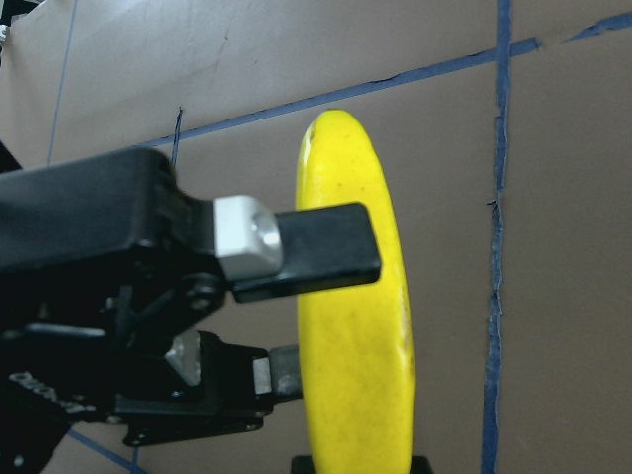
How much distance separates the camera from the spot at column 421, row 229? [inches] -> 13.8 inches
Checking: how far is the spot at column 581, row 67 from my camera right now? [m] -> 0.297 meters
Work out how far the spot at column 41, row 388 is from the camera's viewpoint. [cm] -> 14.4 centimeters
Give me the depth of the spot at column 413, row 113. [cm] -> 37.1 centimeters
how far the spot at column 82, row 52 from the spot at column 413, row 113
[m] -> 0.702 meters
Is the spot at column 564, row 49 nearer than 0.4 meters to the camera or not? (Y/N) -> Y
